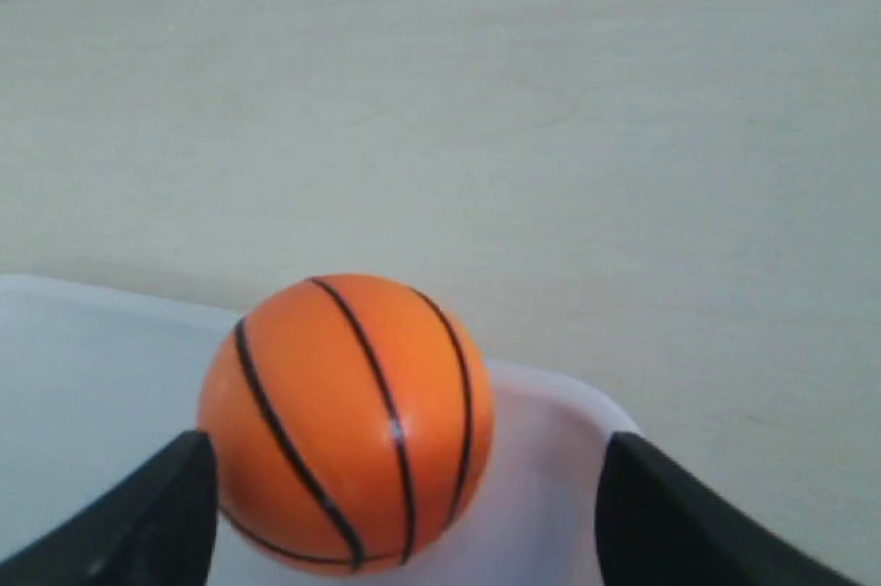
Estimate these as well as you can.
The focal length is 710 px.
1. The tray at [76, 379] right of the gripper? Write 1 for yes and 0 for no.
0
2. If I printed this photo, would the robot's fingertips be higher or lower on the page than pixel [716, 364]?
lower
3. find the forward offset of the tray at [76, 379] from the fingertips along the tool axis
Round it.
approximately 4 inches
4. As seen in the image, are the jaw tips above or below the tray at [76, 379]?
below
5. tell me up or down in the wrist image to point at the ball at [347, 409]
up
